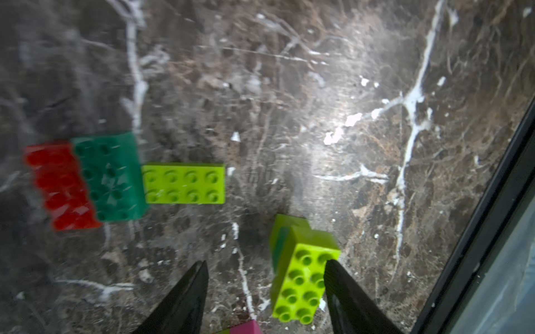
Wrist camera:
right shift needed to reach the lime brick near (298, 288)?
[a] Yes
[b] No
[a] Yes
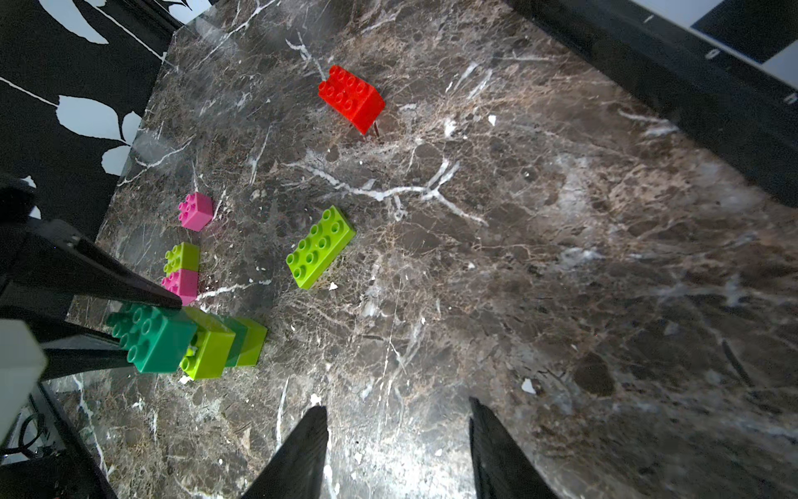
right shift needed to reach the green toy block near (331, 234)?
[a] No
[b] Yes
[a] No
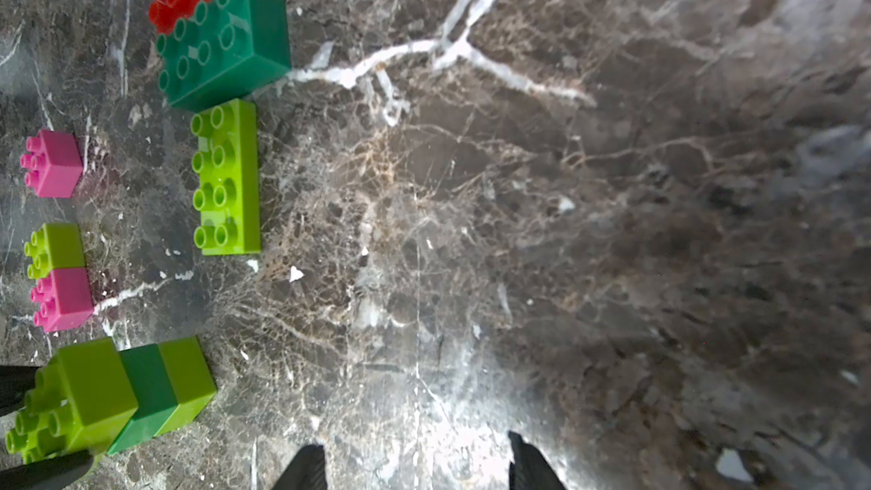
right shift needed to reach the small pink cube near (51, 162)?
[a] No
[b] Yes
[a] No
